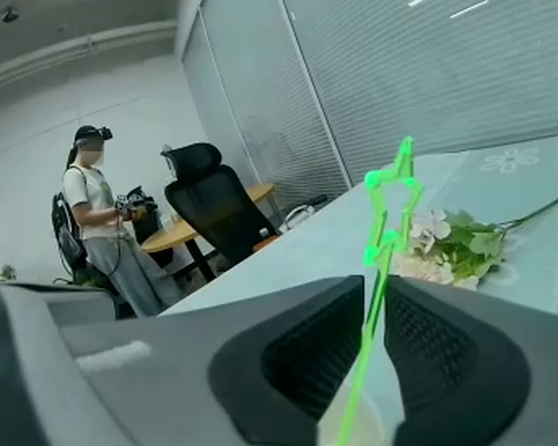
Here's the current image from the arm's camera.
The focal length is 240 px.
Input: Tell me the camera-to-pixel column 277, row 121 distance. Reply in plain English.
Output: About 4.9 feet from the camera.
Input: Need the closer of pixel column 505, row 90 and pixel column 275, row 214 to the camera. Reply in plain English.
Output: I'd say pixel column 505, row 90.
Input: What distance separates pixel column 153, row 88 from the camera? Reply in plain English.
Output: I'd say 9.3 feet.
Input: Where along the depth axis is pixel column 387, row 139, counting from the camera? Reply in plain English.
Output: Roughly 2.8 feet.
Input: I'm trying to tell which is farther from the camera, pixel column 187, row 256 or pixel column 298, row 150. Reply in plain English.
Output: That would be pixel column 187, row 256.
